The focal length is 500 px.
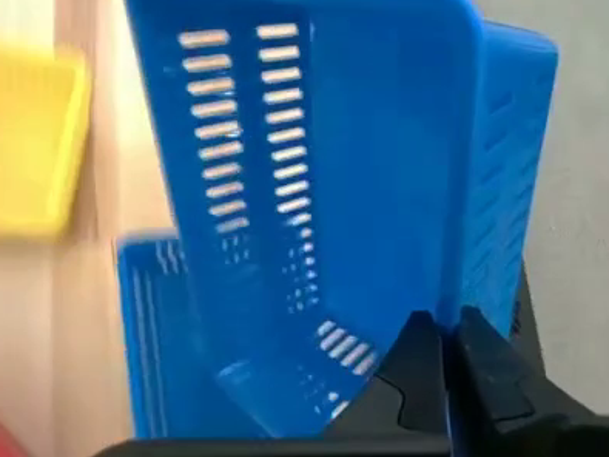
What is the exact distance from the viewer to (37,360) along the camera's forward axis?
36.1 cm

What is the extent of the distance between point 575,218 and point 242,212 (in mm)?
1425

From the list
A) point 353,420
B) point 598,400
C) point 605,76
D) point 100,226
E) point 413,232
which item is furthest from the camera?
point 605,76

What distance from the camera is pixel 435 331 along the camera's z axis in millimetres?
90

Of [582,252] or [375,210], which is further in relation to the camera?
[582,252]

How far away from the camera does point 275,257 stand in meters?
0.199

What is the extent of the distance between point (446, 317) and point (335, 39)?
109 millimetres

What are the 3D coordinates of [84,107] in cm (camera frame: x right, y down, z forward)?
(-14.1, -7.8, 34.9)

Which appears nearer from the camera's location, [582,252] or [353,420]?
[353,420]

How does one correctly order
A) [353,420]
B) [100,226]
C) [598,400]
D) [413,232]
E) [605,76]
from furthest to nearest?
1. [605,76]
2. [598,400]
3. [100,226]
4. [413,232]
5. [353,420]

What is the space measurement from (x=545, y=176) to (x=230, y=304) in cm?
140.5

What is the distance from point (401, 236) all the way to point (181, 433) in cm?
21.4

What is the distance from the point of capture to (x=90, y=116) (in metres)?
0.411

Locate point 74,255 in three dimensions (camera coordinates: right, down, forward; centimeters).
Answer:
(-16.2, 2.0, 38.2)

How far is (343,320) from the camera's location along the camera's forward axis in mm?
212

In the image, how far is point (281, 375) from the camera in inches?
7.84

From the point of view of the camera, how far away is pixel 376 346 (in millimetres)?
201

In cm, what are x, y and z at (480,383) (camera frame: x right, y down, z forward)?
(2.5, 2.2, 6.8)

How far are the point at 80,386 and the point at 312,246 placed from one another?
240 mm

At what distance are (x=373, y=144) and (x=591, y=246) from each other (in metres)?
1.420

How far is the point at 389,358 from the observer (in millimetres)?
78

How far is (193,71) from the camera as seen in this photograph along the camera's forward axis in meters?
0.158

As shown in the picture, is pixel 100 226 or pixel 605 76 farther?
pixel 605 76
